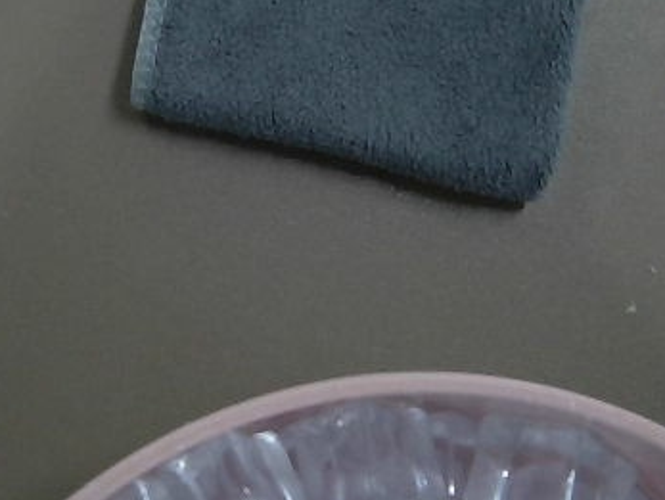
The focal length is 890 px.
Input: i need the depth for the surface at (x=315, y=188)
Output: 260 millimetres
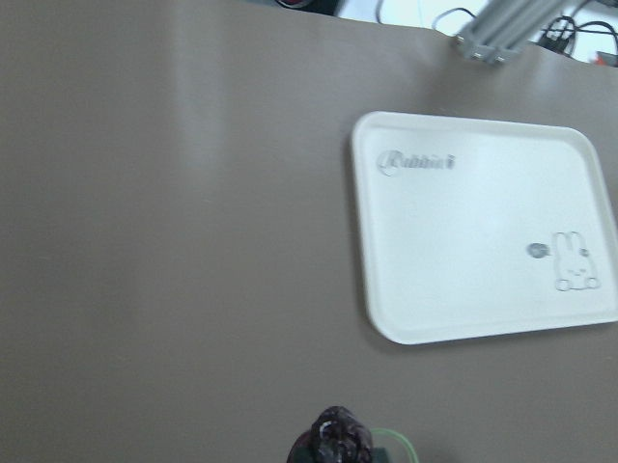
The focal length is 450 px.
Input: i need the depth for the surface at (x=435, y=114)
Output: 468 millimetres
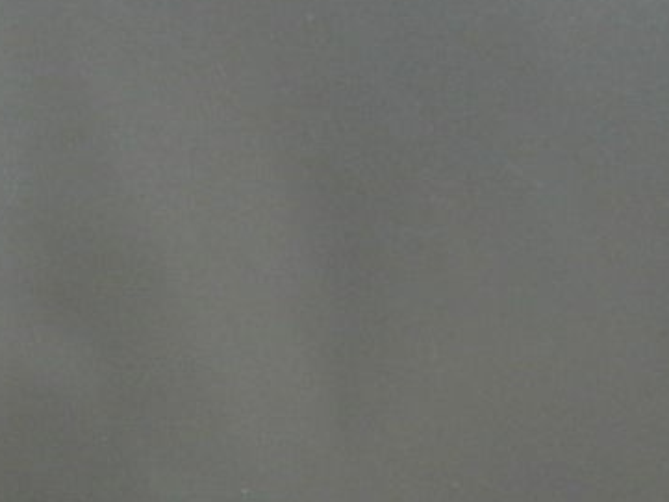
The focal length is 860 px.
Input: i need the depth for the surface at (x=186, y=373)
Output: 217 millimetres
